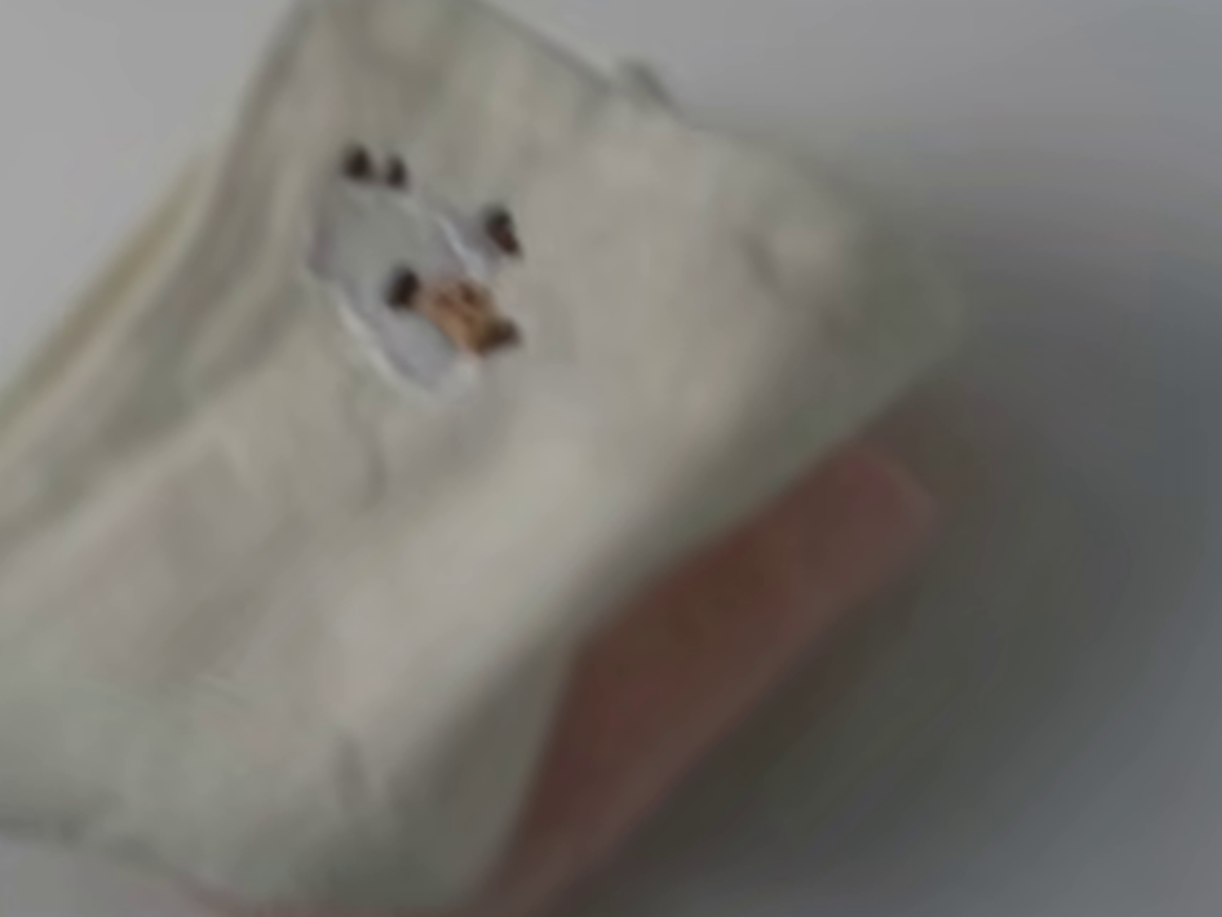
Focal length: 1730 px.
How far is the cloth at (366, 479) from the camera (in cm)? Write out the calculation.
Actual span ≈ 14.1 cm
Endpoints: (69, 840), (669, 113)
Span in the image = √((669 - 69)² + (840 - 113)²) = 943 px
Distance = focal length · actual span / span in the image = 1730 · 14.1 / 943 = 25.9 cm
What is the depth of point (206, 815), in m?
0.25
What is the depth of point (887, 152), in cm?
35.1
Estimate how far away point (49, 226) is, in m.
0.40
